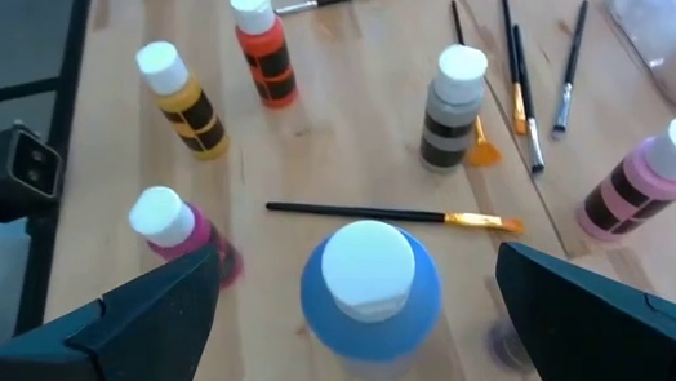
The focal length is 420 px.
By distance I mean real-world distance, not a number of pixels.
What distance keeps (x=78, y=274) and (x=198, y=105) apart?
154 mm

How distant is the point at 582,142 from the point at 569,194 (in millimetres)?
47

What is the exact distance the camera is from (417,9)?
1.301 feet

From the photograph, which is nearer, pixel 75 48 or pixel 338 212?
pixel 338 212

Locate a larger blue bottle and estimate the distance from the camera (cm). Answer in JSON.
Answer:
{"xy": [369, 280], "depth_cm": 11.8}

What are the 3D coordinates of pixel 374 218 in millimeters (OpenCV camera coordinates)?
(26, 20, 302)

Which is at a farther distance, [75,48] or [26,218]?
[75,48]

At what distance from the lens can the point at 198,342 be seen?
91mm

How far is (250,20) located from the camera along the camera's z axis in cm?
28.2

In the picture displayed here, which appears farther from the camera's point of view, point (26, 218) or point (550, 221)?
point (26, 218)

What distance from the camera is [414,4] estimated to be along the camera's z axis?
40.0 centimetres

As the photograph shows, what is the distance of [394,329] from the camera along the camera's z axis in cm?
13.5

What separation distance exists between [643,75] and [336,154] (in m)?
0.255

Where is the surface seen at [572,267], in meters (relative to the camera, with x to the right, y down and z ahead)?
(0.049, 0.016, 0.089)

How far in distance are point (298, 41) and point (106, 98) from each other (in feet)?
0.608

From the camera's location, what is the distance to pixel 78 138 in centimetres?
36.3

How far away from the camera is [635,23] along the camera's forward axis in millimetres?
346

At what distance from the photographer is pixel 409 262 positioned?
0.119 meters
